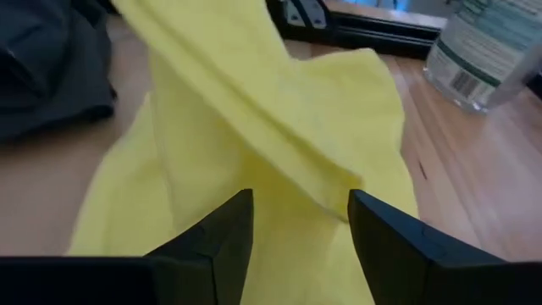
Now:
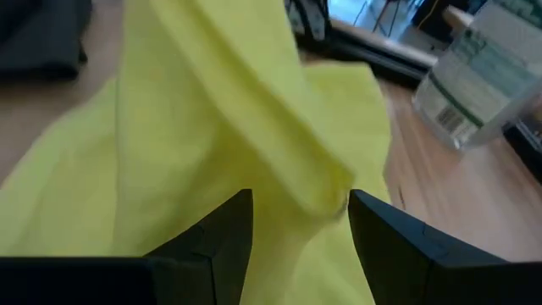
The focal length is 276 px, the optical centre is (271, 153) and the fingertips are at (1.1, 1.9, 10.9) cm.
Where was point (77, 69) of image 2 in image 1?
[112, 106]
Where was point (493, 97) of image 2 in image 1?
[505, 53]
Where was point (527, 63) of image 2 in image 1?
[535, 13]
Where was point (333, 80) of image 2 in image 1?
[339, 70]
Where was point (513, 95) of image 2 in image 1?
[526, 48]
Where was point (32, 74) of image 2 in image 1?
[79, 118]
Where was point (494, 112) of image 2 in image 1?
[509, 68]
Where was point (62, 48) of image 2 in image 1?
[96, 91]
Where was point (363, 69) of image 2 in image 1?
[367, 52]
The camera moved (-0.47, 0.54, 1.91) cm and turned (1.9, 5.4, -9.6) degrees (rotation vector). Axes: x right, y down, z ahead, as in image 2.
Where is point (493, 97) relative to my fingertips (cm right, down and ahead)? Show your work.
In image 1: (505, 53)
Lens distortion: small
With the camera's turn undone = (505, 53) rotated by (-1.9, -5.4, 9.6) degrees = (473, 105)
Parallax in x = 473 − 493 = -20 px
Pixels from centre = 473 − 271 = 202 px
Depth = (focal length × move right − pixels from centre × move ahead) ÷ parallax = (276 × (-0.47) − 202 × 1.91) ÷ (-20) = (-129.72 − 385.82) ÷ (-20) = -515.54 ÷ (-20) = 25.8 cm
Right of the camera ≈ 21.1 cm
Down from the camera ≈ -5.4 cm
Offset = (right, down, depth) − fingertips = (21.1, -5.4, 25.8) − (1.1, 1.9, 10.9) = (20.0, -7.3, 14.9) cm
Would the fingertips close on that exact spot? no
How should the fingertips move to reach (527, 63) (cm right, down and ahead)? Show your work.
In image 1: (535, 13)
Lens distortion: small
With the camera's turn undone = (535, 13) rotated by (-1.9, -5.4, 9.6) degrees = (503, 74)
Parallax in x = 503 − 527 = -24 px
Pixels from centre = 503 − 271 = 232 px
Depth = (focal length × move right − pixels from centre × move ahead) ÷ parallax = (276 × (-0.47) − 232 × 1.91) ÷ (-24) = (-129.72 − 443.12) ÷ (-24) = -572.84 ÷ (-24) = 23.9 cm
Right of the camera ≈ 22.5 cm
Down from the camera ≈ -8.0 cm
Offset = (right, down, depth) − fingertips = (22.5, -8.0, 23.9) − (1.1, 1.9, 10.9) = (21.4, -9.9, 13.0) cm
Would the fingertips close on that exact spot? no
